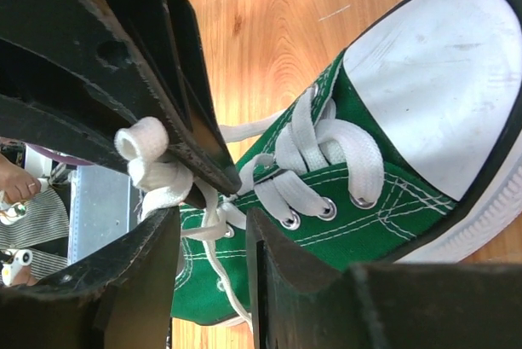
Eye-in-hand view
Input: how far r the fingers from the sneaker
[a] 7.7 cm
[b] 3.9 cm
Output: [a]
